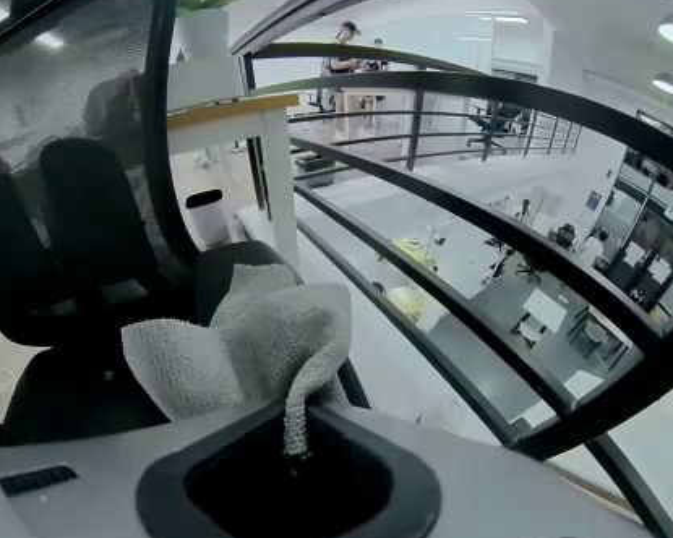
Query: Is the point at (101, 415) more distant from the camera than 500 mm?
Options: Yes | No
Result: No
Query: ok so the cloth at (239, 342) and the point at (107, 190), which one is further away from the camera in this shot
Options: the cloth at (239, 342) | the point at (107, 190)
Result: the point at (107, 190)
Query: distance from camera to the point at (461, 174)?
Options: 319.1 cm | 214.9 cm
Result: 214.9 cm
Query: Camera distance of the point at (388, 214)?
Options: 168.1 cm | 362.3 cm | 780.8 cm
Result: 168.1 cm
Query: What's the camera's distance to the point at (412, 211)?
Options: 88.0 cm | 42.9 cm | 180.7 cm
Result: 180.7 cm
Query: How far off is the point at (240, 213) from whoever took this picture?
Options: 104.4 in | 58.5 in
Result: 58.5 in
